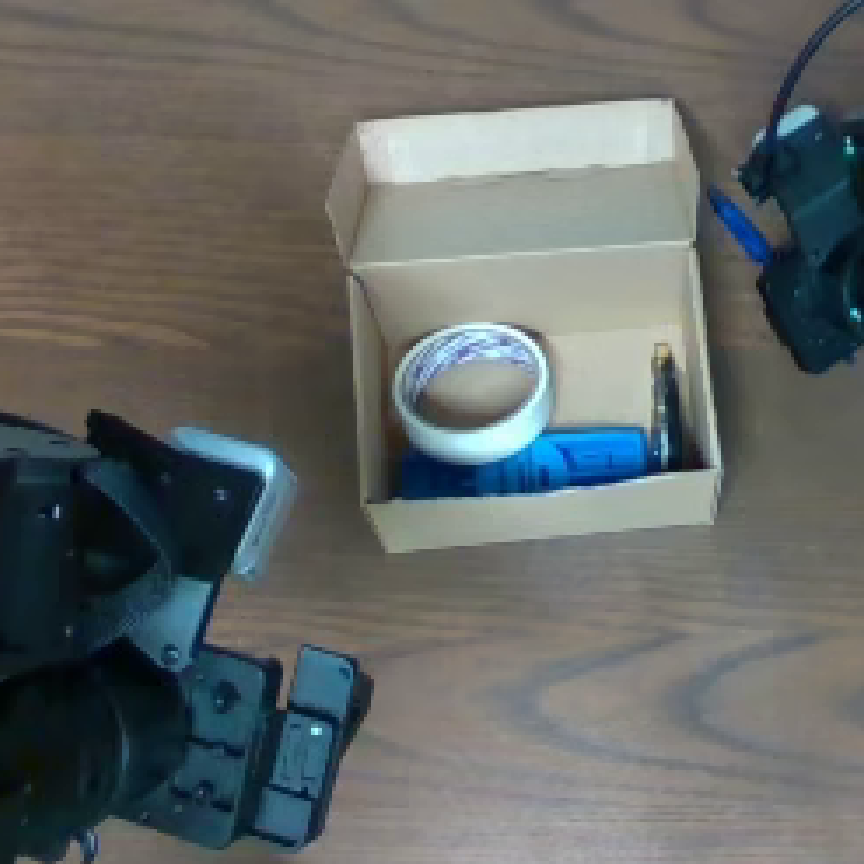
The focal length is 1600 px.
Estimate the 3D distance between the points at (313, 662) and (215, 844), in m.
0.066
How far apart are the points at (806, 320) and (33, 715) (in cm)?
52.1
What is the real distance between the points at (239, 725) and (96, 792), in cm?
5.5
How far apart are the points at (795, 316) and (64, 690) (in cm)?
49.8
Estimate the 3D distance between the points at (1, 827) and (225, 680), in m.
0.124
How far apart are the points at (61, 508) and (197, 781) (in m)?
0.131
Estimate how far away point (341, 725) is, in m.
0.539
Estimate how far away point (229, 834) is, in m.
0.521
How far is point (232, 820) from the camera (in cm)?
52.1
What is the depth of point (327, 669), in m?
0.540
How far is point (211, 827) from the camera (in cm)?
52.3
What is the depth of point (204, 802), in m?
0.523
